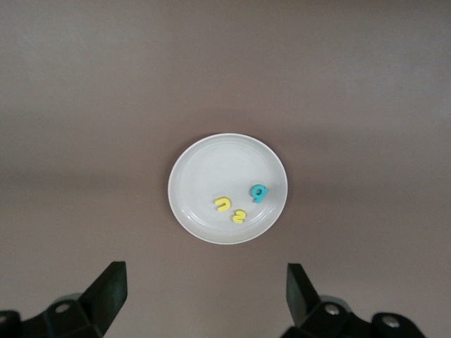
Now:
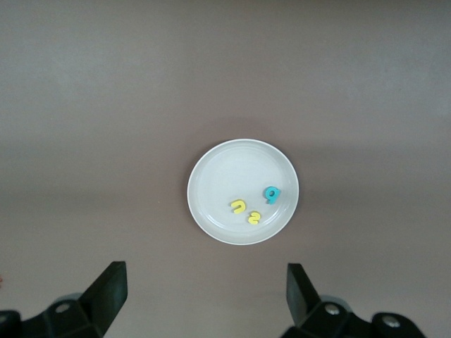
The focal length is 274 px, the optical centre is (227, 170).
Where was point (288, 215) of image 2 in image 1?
[275, 215]
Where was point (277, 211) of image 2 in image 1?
[263, 210]
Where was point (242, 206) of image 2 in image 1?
[226, 204]
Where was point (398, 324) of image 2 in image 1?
on the gripper
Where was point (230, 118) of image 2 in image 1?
[217, 110]
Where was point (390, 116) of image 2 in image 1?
[388, 115]
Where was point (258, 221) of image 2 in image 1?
[243, 220]
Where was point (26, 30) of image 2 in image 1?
out of view
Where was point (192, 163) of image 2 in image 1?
[174, 157]
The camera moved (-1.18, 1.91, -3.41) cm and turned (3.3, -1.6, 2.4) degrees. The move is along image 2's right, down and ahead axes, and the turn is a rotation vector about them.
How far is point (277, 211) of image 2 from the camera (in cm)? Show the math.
Same point in image 1: (263, 210)
Lens distortion: small
Without the rotation = (263, 210) rotated by (-3.3, 1.6, -2.4) degrees = (273, 225)
Disparity in y = 225 - 211 = 14 px
Pixels from centre = 225 - 170 = 55 px
Depth = (focal length * move down - pixels from centre * move ahead) / disparity = (274 * 1.91 - 55 * (-3.41)) / 14 = (523.34 - (-187.55)) / 14 = 710.89 / 14 = 50.8 cm
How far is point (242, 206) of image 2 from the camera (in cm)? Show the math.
Same point in image 1: (226, 204)
Lens distortion: small
Without the rotation = (226, 204) rotated by (-3.3, 1.6, -2.4) degrees = (235, 220)
Disparity in y = 220 - 206 = 14 px
Pixels from centre = 220 - 170 = 50 px
Depth = (focal length * move down - pixels from centre * move ahead) / disparity = (274 * 1.91 - 50 * (-3.41)) / 14 = (523.34 - (-170.5)) / 14 = 693.84 / 14 = 49.6 cm
